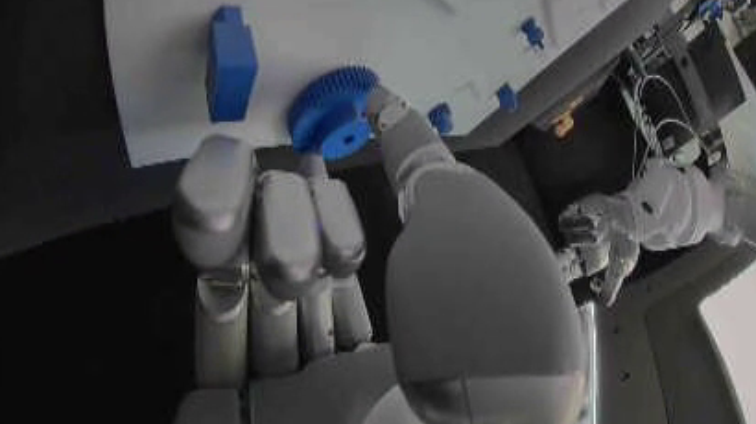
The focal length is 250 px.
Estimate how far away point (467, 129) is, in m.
0.348
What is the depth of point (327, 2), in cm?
8.3
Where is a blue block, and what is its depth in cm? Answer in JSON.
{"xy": [227, 63], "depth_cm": 5.7}
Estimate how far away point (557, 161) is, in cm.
220.9
